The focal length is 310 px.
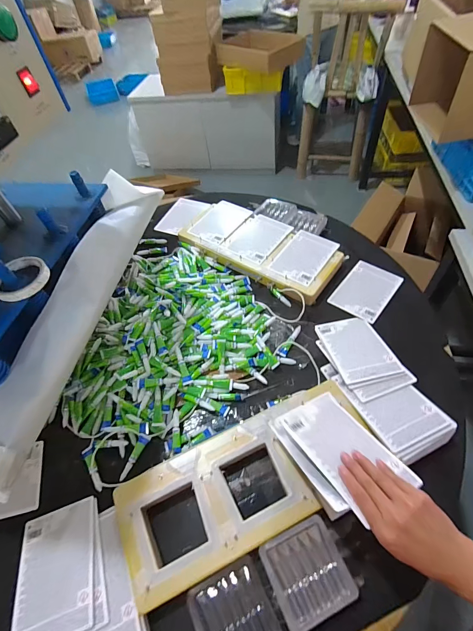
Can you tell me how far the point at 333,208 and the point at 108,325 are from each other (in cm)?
197.2

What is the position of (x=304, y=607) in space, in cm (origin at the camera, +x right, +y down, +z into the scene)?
(9.1, 39.3, 42.3)

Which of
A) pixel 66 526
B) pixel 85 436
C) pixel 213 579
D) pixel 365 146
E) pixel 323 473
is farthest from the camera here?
pixel 365 146

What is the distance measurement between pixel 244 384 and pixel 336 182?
7.264ft

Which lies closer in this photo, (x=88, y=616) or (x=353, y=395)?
(x=88, y=616)

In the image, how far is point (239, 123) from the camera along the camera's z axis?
7.316 feet

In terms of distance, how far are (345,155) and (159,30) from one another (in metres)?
1.548

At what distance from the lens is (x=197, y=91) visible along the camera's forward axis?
2108mm

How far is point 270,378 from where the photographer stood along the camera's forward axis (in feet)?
2.098

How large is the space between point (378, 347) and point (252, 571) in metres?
0.444

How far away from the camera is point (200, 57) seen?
6.426ft

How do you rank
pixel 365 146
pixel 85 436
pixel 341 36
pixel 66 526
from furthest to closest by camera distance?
pixel 365 146 → pixel 341 36 → pixel 85 436 → pixel 66 526

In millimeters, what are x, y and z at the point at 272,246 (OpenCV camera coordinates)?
(93, -178, 816)

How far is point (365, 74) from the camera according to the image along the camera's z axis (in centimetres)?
183.9

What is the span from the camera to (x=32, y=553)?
49.3 centimetres

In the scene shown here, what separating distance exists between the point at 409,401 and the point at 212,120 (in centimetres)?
234.5

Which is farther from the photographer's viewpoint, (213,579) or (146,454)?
(146,454)

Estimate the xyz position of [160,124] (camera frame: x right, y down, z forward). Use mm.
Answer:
(-572, -1433, 2350)

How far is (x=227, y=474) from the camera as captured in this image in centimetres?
53.5

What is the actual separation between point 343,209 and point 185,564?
2.225m

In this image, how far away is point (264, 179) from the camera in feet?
8.172

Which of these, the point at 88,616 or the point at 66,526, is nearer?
the point at 88,616

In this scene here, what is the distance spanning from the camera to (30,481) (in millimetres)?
561
